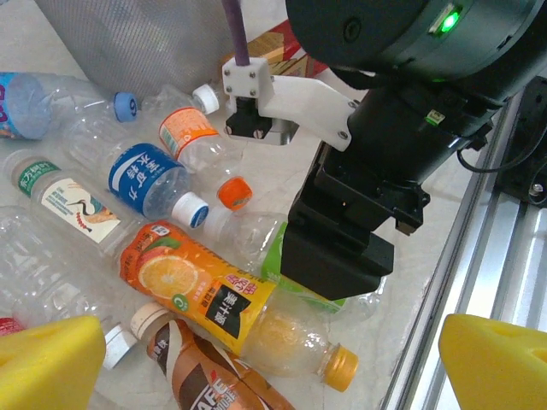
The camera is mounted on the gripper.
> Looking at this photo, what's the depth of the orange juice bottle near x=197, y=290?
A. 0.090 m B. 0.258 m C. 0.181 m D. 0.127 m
B. 0.258 m
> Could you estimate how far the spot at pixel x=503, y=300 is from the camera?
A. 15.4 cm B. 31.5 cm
B. 31.5 cm
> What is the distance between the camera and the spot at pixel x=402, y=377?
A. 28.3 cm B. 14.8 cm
A. 28.3 cm
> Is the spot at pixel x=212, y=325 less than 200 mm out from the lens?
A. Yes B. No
B. No
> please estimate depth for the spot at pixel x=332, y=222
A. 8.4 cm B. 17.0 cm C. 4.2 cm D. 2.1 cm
B. 17.0 cm
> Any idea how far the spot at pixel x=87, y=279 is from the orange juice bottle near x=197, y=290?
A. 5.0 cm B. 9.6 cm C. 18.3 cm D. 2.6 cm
B. 9.6 cm
